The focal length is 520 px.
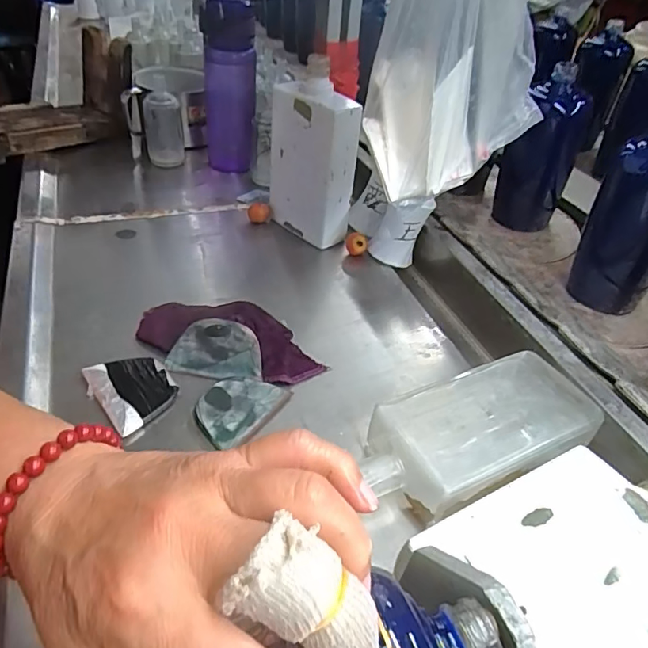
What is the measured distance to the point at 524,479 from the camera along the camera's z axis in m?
0.36

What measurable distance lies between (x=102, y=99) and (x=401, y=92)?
66.3 centimetres

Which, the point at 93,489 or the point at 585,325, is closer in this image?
the point at 93,489

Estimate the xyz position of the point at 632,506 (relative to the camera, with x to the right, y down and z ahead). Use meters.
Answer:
(0.210, 0.124, 0.353)

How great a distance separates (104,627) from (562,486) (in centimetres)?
31.2

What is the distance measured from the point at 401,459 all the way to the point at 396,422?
0.03 metres

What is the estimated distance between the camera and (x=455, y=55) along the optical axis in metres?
0.40

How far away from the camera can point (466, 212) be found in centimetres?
64.7

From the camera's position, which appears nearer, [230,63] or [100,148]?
[230,63]

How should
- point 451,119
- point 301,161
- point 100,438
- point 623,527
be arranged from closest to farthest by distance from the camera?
point 100,438 → point 623,527 → point 451,119 → point 301,161

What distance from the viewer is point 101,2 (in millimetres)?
1416

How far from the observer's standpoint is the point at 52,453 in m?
0.20

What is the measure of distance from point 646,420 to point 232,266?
0.45 metres

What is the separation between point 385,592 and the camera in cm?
20.8

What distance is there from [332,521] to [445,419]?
9.63 inches

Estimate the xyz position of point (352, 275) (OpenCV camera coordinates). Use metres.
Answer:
(0.035, -0.060, 0.637)

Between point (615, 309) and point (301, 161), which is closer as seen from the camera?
point (615, 309)

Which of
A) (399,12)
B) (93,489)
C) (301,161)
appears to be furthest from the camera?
(301,161)

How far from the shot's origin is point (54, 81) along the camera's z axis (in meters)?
1.08

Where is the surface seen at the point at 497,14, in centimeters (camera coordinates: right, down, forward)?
(14.1, -25.1, 41.9)

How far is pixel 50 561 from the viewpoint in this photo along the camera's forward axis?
0.561 ft

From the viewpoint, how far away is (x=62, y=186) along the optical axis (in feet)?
2.47

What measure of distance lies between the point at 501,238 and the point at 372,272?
169 mm
